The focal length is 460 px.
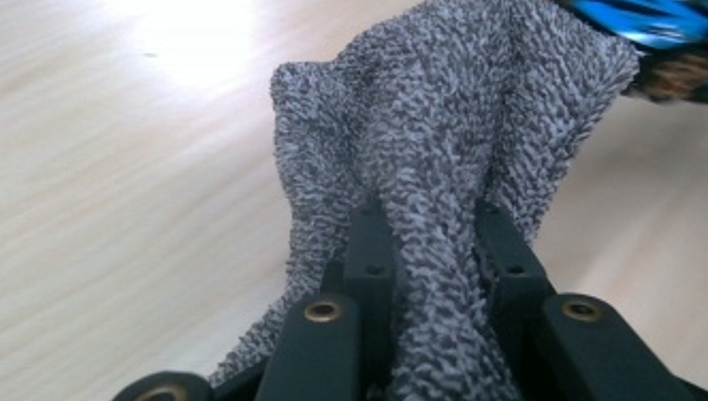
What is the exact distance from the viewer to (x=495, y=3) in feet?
0.359

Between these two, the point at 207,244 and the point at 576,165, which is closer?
the point at 207,244

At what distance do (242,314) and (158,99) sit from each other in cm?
12.6

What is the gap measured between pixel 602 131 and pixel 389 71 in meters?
0.180

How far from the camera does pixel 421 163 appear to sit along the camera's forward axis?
0.094m

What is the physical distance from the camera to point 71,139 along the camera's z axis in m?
0.225

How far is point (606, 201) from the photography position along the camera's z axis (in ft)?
0.704

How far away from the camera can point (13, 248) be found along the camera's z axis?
0.634ft

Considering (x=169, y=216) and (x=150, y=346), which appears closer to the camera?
(x=150, y=346)

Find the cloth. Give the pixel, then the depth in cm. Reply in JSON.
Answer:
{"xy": [442, 146], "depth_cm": 9.6}

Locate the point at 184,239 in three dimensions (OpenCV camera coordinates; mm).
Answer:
(-71, 17, 198)

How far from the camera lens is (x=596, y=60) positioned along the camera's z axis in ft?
0.356

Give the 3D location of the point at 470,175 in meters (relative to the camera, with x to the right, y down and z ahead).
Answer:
(0.025, -0.005, 0.100)

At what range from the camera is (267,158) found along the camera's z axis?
22.3cm

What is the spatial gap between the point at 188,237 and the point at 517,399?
0.527ft

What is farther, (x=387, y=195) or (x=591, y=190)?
(x=591, y=190)

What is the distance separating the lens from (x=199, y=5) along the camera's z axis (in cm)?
28.4

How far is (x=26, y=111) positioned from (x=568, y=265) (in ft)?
0.866
